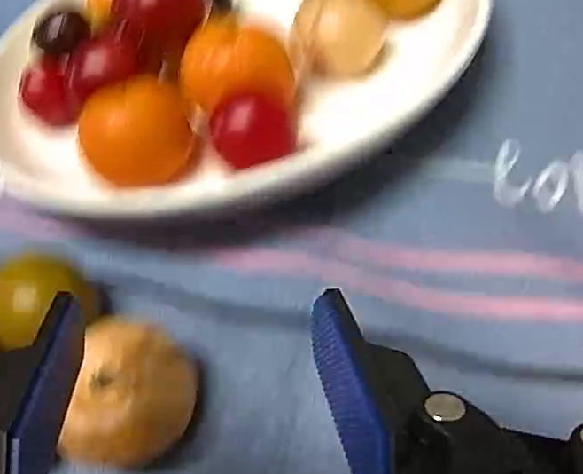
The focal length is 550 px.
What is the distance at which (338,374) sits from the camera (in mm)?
105

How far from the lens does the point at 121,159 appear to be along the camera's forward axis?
184mm

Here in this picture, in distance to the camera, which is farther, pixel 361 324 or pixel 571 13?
pixel 571 13

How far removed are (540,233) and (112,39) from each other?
180 mm

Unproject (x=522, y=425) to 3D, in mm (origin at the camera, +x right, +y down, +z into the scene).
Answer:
(62, 51, 129)

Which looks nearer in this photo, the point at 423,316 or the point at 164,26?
the point at 423,316

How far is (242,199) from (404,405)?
91 mm

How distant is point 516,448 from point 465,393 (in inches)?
2.33

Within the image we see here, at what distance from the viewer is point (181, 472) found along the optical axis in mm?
143

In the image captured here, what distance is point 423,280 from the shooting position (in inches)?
6.45

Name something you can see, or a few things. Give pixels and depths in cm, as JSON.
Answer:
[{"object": "white oval plate", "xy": [456, 3], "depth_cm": 21.3}]

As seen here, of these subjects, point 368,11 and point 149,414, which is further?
point 368,11

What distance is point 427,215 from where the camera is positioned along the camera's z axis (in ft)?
0.583

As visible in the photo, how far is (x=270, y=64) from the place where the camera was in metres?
0.190

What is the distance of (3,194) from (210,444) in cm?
15.7

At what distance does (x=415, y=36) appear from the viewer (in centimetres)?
22.7

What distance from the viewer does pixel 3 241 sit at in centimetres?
20.9

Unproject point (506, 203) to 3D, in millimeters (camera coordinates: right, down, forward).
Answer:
(72, -9, 172)
